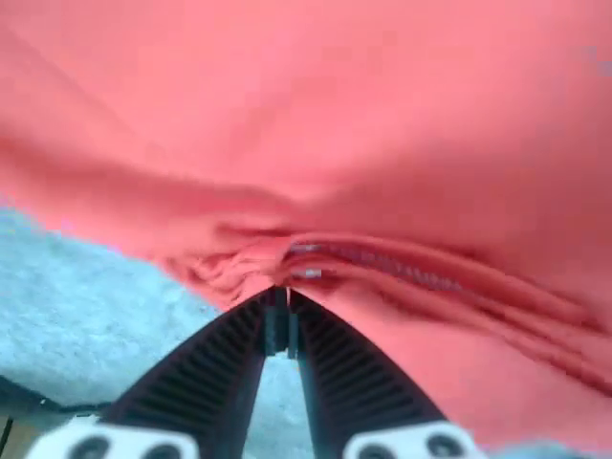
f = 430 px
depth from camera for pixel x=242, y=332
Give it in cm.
10.9
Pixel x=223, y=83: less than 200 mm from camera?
yep
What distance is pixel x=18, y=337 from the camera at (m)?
0.210
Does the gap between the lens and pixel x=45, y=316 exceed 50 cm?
nope
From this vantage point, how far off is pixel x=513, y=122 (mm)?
119
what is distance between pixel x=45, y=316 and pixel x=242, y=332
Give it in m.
0.136
